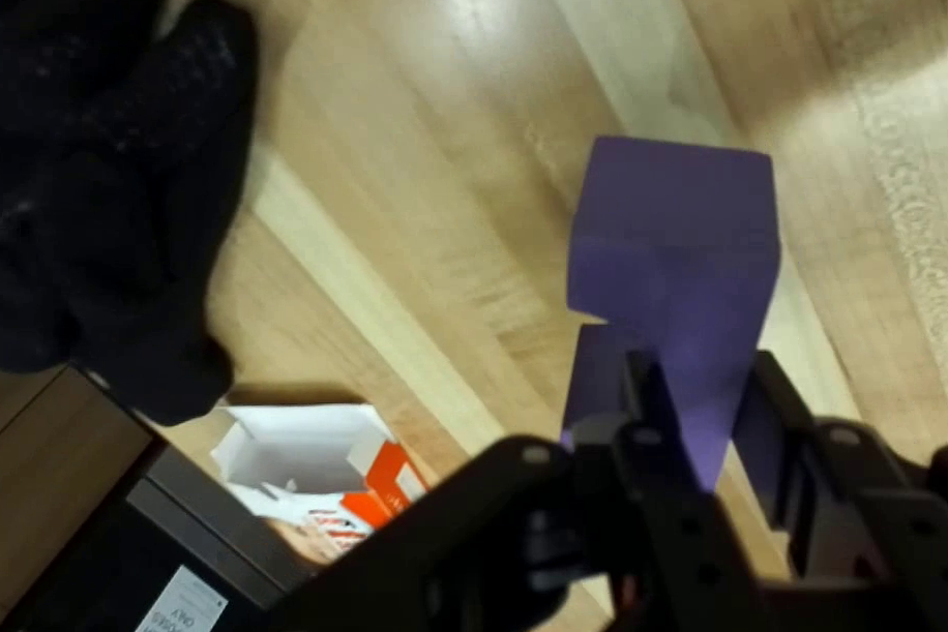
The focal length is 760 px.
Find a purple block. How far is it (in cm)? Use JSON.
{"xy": [676, 206], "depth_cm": 15.2}
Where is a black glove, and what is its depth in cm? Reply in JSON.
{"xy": [99, 185], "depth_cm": 18.7}
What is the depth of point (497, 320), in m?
0.26
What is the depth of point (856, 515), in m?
0.10
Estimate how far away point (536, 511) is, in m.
0.11
